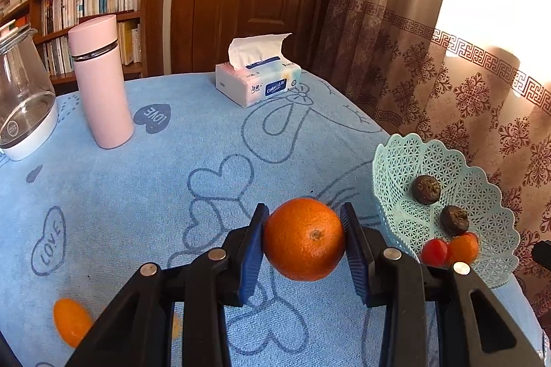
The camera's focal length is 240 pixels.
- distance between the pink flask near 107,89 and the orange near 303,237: 267mm
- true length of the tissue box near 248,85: 150mm
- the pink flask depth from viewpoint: 193mm
